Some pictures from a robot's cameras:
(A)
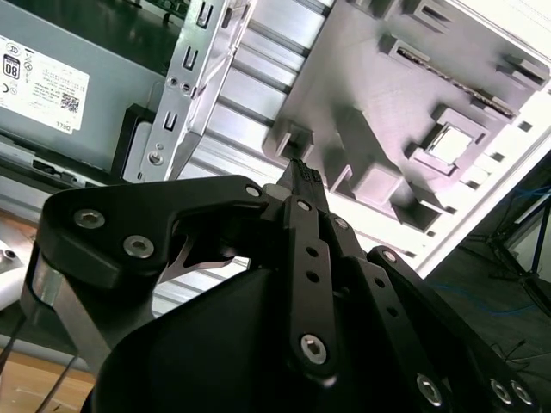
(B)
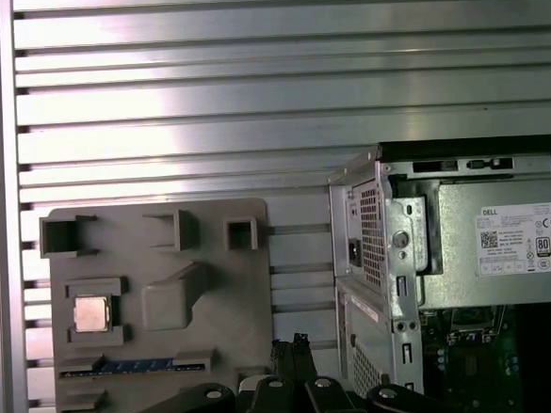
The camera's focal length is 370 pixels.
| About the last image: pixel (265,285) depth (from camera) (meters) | 0.38 |
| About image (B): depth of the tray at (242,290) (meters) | 0.37 |
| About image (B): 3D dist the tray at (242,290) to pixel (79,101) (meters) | 0.26 |
